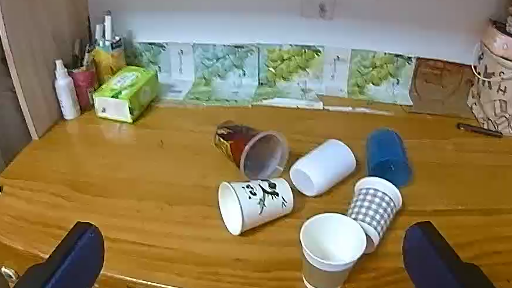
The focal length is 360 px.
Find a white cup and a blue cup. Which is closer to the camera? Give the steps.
White cup: pixel (250, 205), depth ≈ 44.6 cm
Blue cup: pixel (387, 159), depth ≈ 51.4 cm
Compare the depths: 44.6 < 51.4
Closer: white cup
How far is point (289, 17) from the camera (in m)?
0.761
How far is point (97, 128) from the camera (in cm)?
69.7
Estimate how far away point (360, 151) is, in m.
0.629
